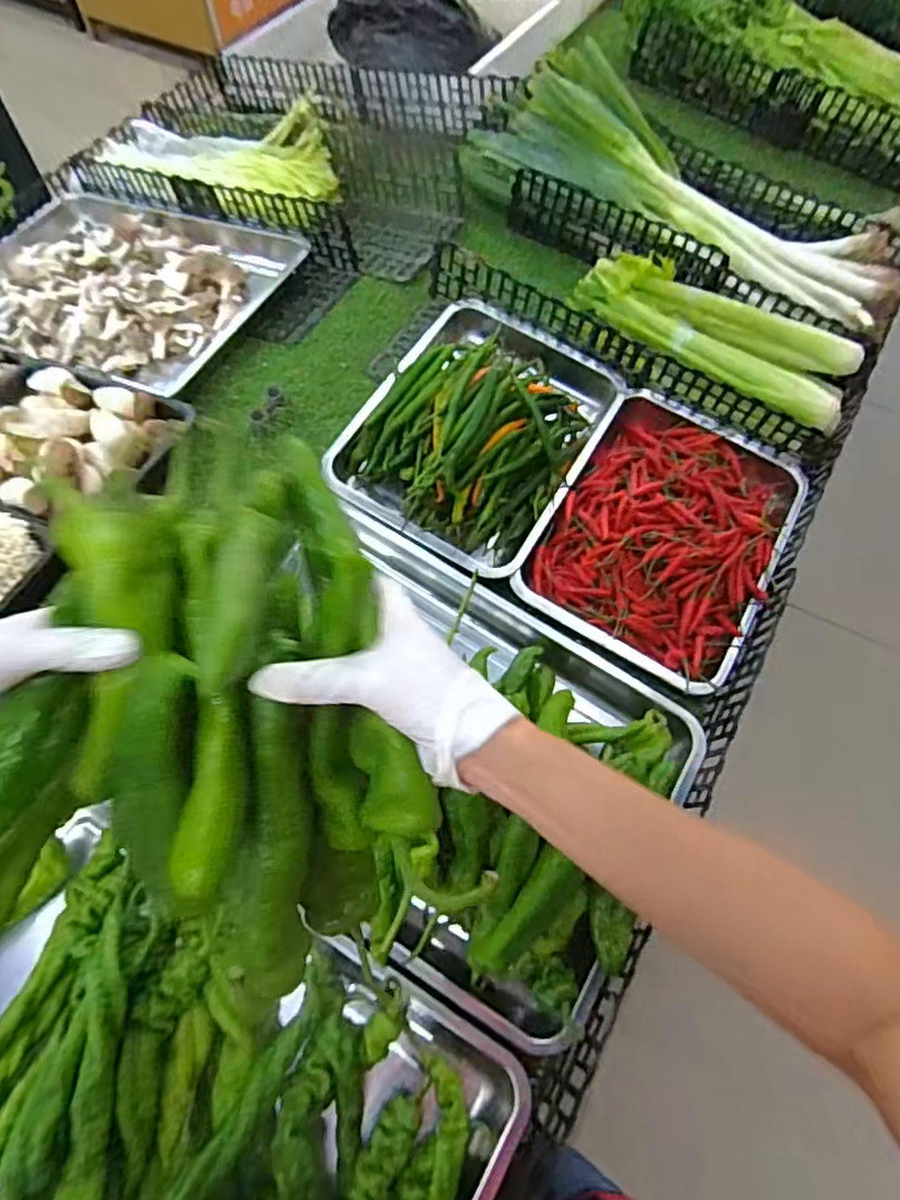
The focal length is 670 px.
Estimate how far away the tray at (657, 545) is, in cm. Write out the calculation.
Edge pixels: (732, 436), (608, 652)
Physical span ≈ 32.8 cm
Apparent span = √((732 - 608)² + (652 - 436)²) = 249 px
Distance from the camera = focal length × physical span / apparent span = 670 × 32.8 / 249 = 88.3 cm
